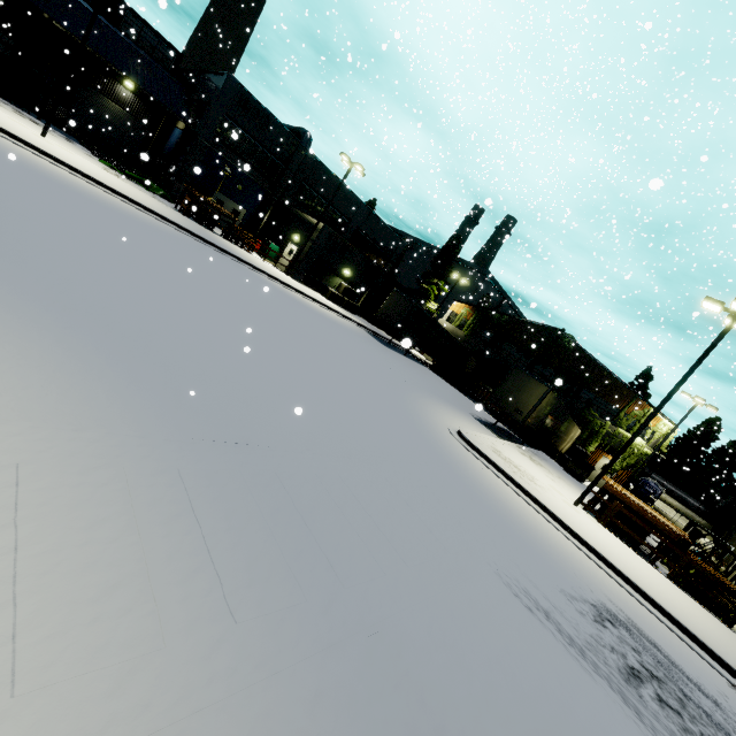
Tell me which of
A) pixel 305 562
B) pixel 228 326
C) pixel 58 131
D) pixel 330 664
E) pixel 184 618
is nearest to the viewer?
pixel 184 618

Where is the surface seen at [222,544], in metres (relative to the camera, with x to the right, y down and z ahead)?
(-1.46, 1.78, 3.70)

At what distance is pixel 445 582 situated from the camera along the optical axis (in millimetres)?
5469

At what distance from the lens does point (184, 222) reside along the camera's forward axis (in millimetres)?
21094

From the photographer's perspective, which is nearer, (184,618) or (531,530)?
(184,618)

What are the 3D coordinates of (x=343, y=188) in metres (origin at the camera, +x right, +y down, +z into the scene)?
(-2.49, -18.16, 37.12)

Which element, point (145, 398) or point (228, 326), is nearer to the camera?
point (145, 398)

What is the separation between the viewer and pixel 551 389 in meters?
21.2

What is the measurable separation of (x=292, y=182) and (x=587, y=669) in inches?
1452

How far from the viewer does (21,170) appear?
11.4 metres

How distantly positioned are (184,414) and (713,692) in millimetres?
11971

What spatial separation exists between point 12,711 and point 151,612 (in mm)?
851

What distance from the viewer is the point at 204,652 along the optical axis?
2758 mm

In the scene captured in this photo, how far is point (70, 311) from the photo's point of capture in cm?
591

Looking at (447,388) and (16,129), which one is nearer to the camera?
(16,129)

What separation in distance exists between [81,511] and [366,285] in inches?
1312

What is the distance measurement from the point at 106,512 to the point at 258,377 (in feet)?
16.2

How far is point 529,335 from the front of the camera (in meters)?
37.9

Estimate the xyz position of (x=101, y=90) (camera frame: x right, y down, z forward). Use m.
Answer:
(-20.84, -21.74, 28.81)

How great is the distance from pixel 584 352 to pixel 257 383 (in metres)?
35.0

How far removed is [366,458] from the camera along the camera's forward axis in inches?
305

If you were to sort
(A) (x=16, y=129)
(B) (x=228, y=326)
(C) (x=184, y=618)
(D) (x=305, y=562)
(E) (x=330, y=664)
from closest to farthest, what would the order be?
(C) (x=184, y=618) → (E) (x=330, y=664) → (D) (x=305, y=562) → (B) (x=228, y=326) → (A) (x=16, y=129)

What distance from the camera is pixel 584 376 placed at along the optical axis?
33.9 metres
